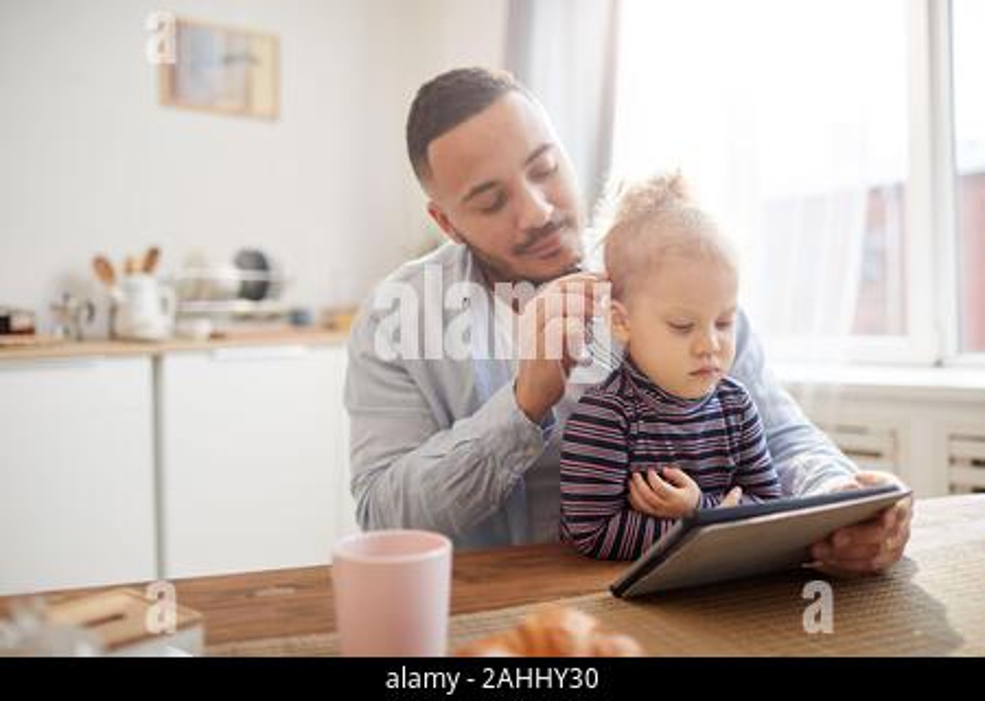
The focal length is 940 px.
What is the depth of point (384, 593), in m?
0.588
